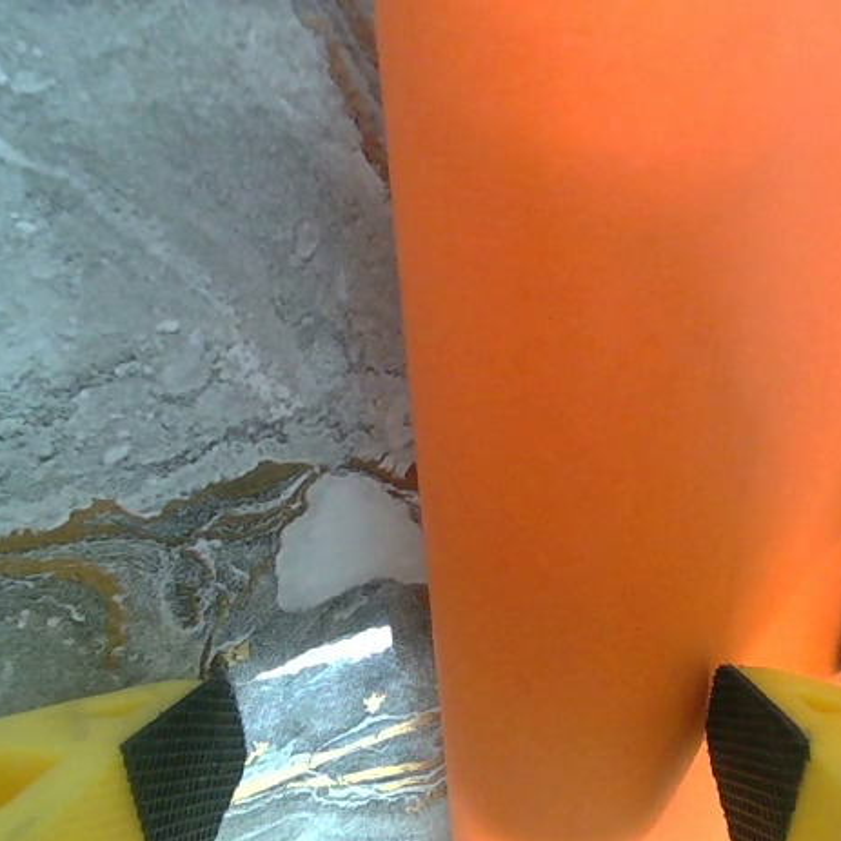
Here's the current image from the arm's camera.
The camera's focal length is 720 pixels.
Prompt: Whether the paper at (647, 364) is to the gripper's right.
Response: yes

Prompt: How far into the scene is the paper at (647, 364), counting from the camera? (Unit: mm) Tell me briefly.
Response: The depth at the paper at (647, 364) is 90 millimeters.

Prompt: by how far is the paper at (647, 364) above or below the gripper axis in the wrist cam image
(Unit: mm) Use a full sentence.
Response: Viewed through the wrist-mounted camera, the paper at (647, 364) is displaced vertically from the gripper's boresight by 41 millimeters up.

